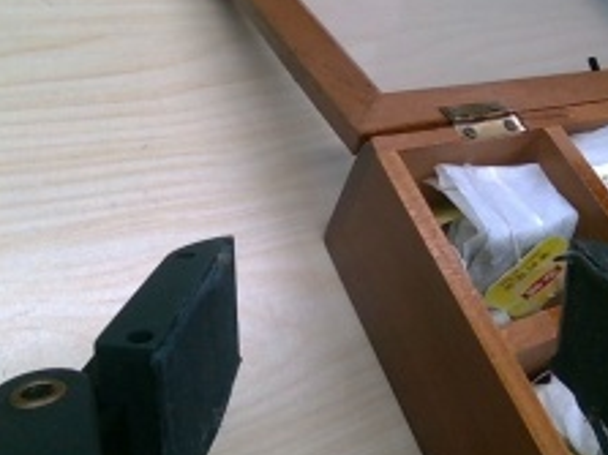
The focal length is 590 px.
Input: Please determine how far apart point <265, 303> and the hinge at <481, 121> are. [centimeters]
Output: 8.7
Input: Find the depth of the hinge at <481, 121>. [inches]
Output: 7.1
